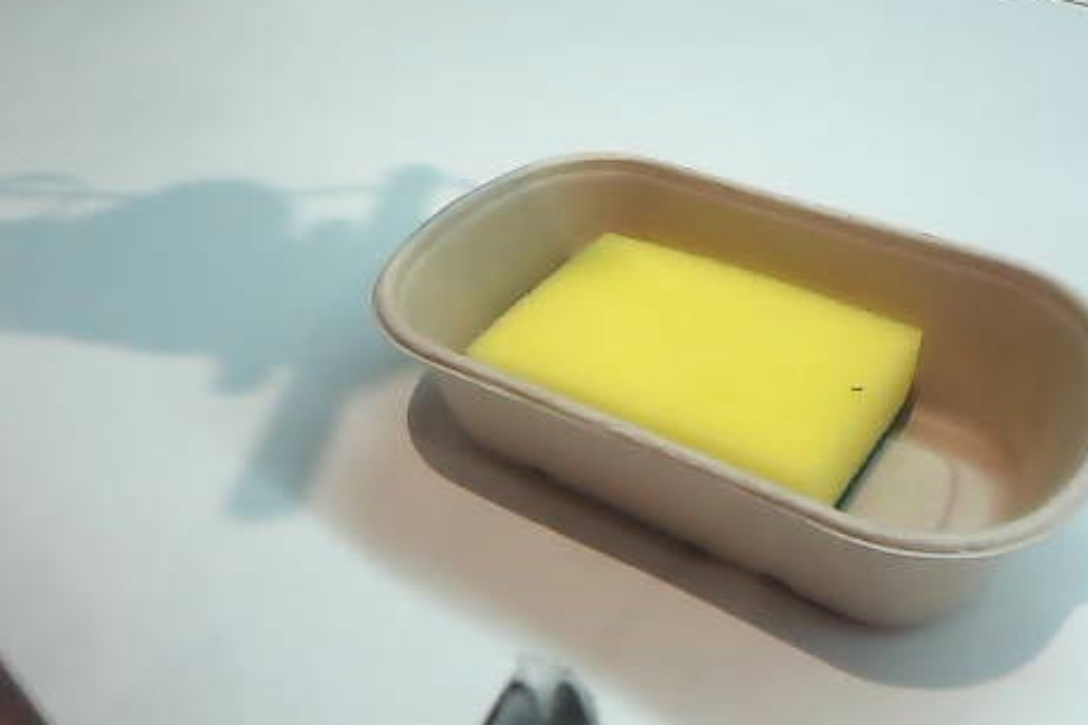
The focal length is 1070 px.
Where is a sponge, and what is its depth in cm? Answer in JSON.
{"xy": [775, 377], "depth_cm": 26.8}
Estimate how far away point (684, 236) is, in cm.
32.5
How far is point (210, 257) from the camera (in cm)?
38.0
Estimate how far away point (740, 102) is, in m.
0.470
